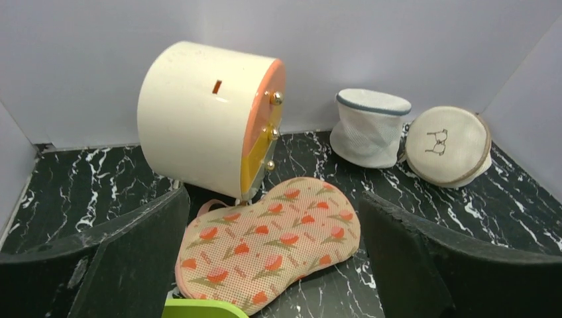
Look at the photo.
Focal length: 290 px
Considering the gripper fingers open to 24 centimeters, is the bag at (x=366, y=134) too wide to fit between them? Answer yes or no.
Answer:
no
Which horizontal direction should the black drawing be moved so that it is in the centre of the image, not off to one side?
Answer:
left
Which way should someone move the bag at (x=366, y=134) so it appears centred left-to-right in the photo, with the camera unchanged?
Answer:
left
